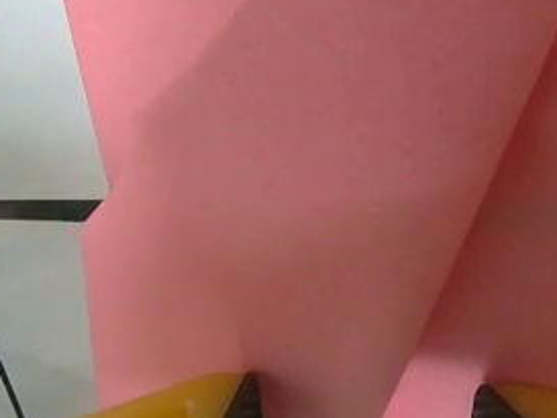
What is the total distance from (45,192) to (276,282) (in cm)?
4.9

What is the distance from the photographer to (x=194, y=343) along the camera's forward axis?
0.116 metres

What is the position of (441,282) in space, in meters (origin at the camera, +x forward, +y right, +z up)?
(0.080, 0.016, -0.007)

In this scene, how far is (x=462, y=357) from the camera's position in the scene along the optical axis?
83 millimetres

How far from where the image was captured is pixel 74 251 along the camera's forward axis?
130 mm

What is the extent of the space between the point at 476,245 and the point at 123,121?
0.164 ft

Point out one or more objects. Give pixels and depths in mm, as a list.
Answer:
- paper (531, 23): 61 mm

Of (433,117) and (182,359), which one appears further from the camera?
(182,359)

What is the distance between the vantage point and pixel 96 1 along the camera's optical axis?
0.097 metres

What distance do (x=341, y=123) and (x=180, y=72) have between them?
0.023m

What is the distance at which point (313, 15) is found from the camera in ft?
0.248

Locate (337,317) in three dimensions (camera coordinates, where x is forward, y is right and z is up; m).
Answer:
(0.092, 0.007, -0.012)

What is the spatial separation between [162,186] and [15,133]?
0.113ft

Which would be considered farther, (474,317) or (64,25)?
(64,25)

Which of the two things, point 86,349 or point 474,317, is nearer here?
point 474,317

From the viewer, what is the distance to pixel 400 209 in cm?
7.9

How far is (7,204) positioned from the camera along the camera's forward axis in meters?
0.139

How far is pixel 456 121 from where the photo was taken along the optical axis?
0.070m
